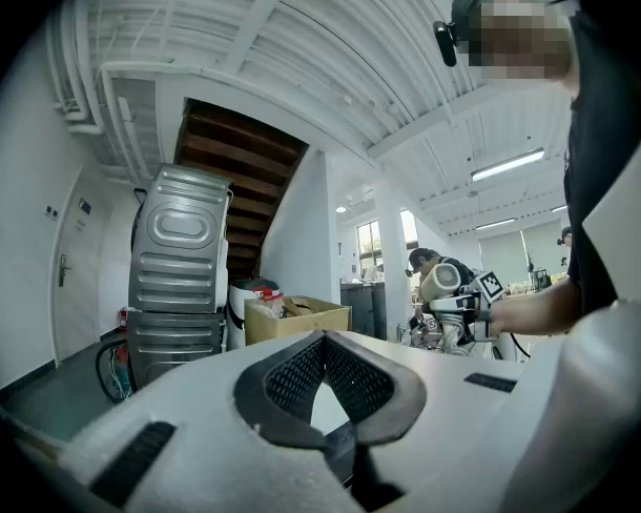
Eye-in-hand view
1. How much distance separates the camera from the surface at (293, 270) (m)? Use a full sentence.
The photo places the surface at (293, 270) at a depth of 1.74 meters.
2. Check whether the distance from the camera to the surface at (289, 173) is below 0.9 meters. Reply YES or NO.
NO
3. Please determine whether the surface at (315, 271) is closer to the camera than the surface at (356, 243). Reply YES or NO.
YES
4. Depth reading at the surface at (298, 279) (m)? Use a full sentence.
The surface at (298, 279) sits 1.64 meters from the camera.
5. So how far away from us is the surface at (225, 299) in this picture (m)? Use a full sentence.
Relative to the camera, the surface at (225, 299) sits at a depth of 0.88 meters.
